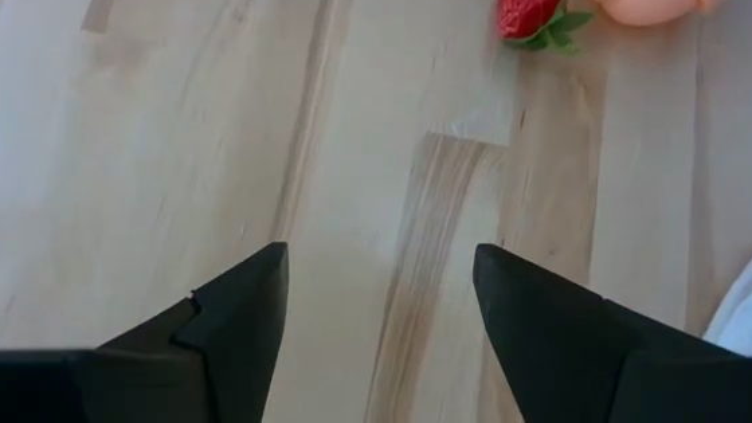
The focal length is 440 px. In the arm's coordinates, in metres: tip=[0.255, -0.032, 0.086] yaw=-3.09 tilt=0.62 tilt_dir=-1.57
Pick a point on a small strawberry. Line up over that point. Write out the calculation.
Small strawberry: at (528, 7)
Going straight down, the gripper lands at: (360, 280)
Offset right in the picture ≈ 0.076 m
Offset up in the picture ≈ 0.118 m
Picture right, in the arm's axes = (cos(yaw), sin(yaw)) = (cos(-3.09), sin(-3.09)) = (-0.999, -0.052)
Picture up, in the arm's axes = (-sin(yaw), cos(yaw)) = (0.052, -0.999)
Move = offset right * picture right + offset up * picture up = 0.076 * (-0.999, -0.052) + 0.118 * (0.052, -0.999) = (-0.070, -0.122) m
Target = tip + move = (0.255, -0.032) + (-0.070, -0.122) = (0.185, -0.154) m
Distance to move = sqrt((-0.070)^2 + (-0.122)^2) = 0.141 m
Lined up before moving (within 0.02 m)? 0.141 >= 0.02, so no
